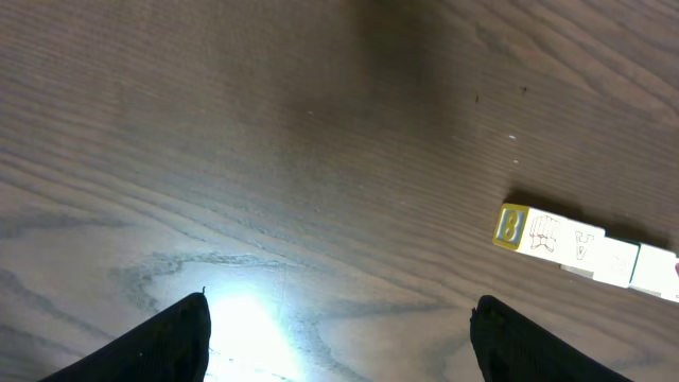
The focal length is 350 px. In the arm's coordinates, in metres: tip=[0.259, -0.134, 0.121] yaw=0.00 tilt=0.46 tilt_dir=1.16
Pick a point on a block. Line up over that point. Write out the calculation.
Block: pixel (654, 276)
Going straight down, the gripper lands at: (301, 235)
Offset right in the image ≈ 0.244 m
Offset up in the image ≈ -0.030 m
Image right, in the arm's axes = (cos(yaw), sin(yaw)) = (cos(0.00), sin(0.00)) = (1.000, 0.000)
Image up, in the arm's axes = (-sin(yaw), cos(yaw)) = (0.000, 1.000)
Move = offset right · image right + offset up · image up = 0.244 · (1.000, 0.000) + (-0.030) · (0.000, 1.000) = (0.244, -0.030) m
Goal = tip + move = (0.259, -0.134) + (0.244, -0.030) = (0.503, -0.164) m
Length of the move = √(0.244² + (-0.030)²) = 0.246 m
Already lined up (within 0.02 m)? 0.246 ≥ 0.02, so no
